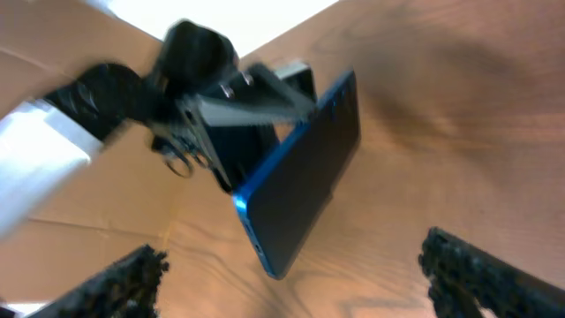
| estimated depth of point (363, 103) | 456 mm |
| estimated depth of point (327, 249) | 424 mm |
| estimated depth of point (274, 189) | 164 mm |
